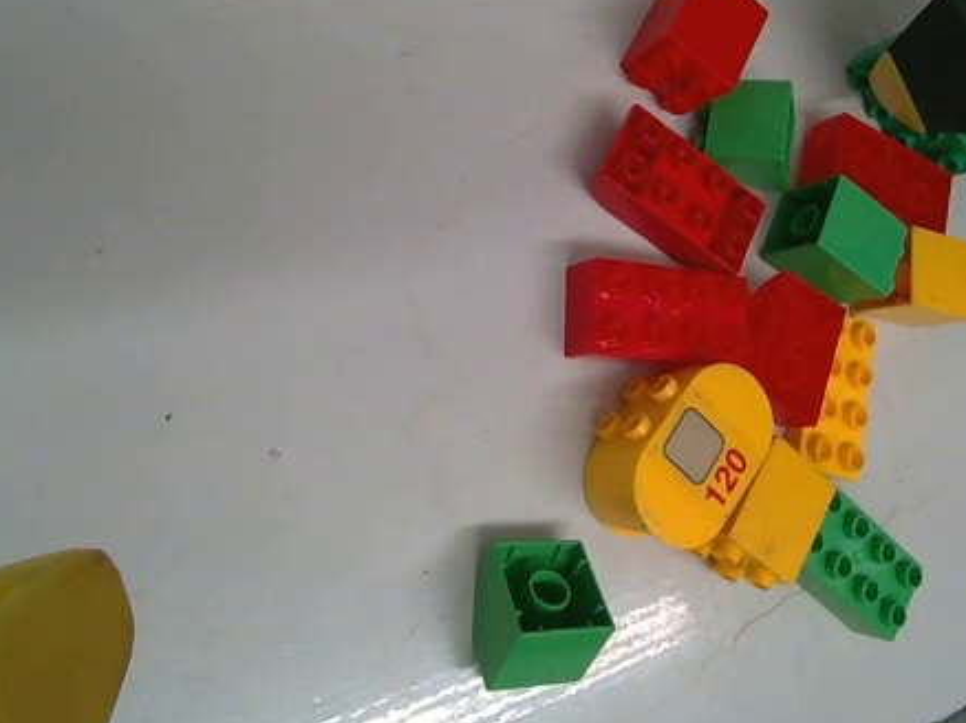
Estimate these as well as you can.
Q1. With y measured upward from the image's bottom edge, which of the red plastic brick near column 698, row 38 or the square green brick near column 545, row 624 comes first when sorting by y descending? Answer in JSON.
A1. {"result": "the red plastic brick"}

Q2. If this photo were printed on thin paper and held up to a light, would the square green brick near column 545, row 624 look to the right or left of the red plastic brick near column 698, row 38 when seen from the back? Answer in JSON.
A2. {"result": "right"}

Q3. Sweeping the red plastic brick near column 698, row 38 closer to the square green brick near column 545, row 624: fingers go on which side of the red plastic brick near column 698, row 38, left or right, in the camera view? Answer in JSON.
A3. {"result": "right"}

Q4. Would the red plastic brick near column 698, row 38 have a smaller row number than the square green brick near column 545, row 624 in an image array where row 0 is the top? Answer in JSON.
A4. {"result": "yes"}

